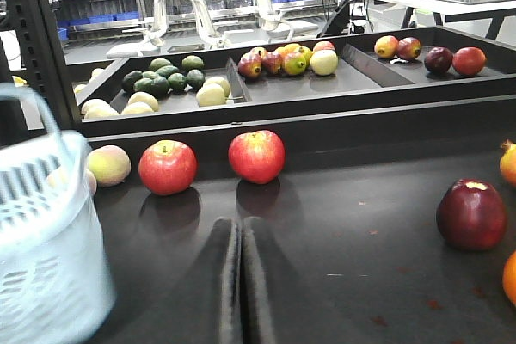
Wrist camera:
Operator: Would the gripper have to move left or right to meet the basket at (40,291)? Answer in a sentence.
Robot: To reach the basket at (40,291), the hand has to go left.
Operator: How far away along the pointing direction is the basket at (40,291) from the gripper fingertips? Roughly is fine. Answer in a sentence.
Robot: To be level with the basket at (40,291), the gripper must still advance 0.22 meters.
Operator: In this camera frame, is the basket at (40,291) above or below where the gripper is pointing, i.e. should it move up or down? Answer in a sentence.
Robot: For pointing at the basket at (40,291), the required shift in the wrist image is down.
